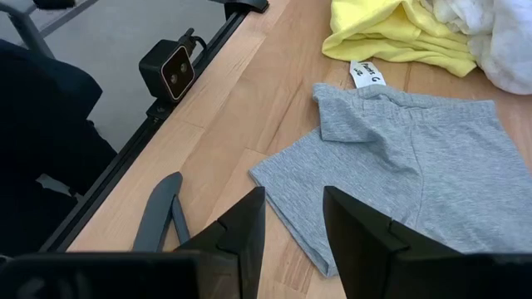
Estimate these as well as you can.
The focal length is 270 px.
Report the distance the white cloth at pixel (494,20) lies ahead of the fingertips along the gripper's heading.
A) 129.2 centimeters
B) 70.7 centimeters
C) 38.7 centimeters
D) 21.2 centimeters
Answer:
D)
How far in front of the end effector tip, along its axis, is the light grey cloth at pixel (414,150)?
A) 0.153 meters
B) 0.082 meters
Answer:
A)
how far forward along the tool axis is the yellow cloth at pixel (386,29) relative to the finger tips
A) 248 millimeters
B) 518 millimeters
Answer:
A)
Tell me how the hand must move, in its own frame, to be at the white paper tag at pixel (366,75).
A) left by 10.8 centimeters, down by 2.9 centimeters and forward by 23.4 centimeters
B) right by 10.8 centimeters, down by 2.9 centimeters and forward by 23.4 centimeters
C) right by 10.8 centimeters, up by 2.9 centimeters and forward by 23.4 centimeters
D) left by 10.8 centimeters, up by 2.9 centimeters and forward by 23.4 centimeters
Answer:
C)
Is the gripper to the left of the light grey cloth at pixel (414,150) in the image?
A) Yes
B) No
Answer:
A)
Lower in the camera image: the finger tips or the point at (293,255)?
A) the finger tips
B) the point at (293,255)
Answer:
B)
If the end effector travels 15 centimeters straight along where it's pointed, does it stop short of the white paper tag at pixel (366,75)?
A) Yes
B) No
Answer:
A)
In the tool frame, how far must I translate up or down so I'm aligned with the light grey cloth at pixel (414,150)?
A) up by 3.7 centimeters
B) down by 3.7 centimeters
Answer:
B)
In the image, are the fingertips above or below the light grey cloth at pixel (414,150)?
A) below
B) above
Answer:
A)
